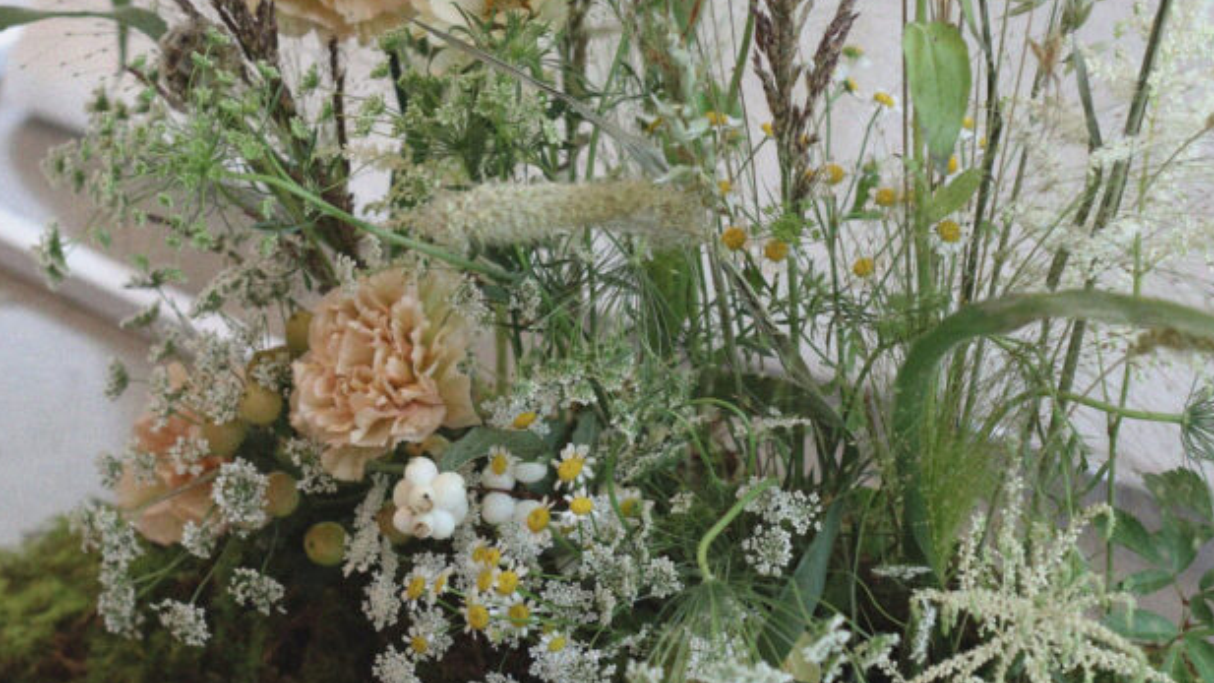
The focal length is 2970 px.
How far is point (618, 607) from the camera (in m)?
1.036
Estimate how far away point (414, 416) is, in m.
1.053
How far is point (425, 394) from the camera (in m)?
1.053
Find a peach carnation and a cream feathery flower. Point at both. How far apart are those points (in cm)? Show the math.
Peach carnation: pixel (380, 371), depth ≈ 105.7 cm
Cream feathery flower: pixel (565, 211), depth ≈ 93.3 cm
Difference in the image plane ≈ 8.4 cm
Depth difference = 105.7 - 93.3 = 12.4 cm
Total distance = sqrt(difference in the image plane^2 + depth difference^2) = sqrt(8.4^2 + 12.4^2) = 15.0 cm
